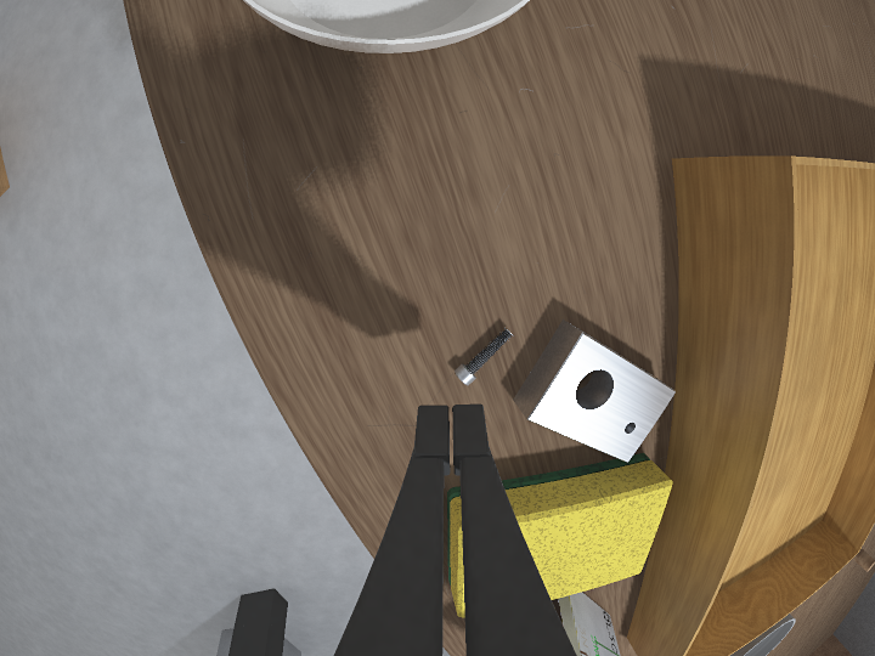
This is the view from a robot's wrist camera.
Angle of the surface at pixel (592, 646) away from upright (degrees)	12°
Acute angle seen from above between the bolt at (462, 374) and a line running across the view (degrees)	44°
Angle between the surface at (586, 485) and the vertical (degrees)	0°
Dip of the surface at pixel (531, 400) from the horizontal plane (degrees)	89°
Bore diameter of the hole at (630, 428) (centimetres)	0.6 centimetres
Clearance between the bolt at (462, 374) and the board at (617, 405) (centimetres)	1.7 centimetres
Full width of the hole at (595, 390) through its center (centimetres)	1.7 centimetres
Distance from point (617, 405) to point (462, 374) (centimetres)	6.5 centimetres
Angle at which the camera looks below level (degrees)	71°
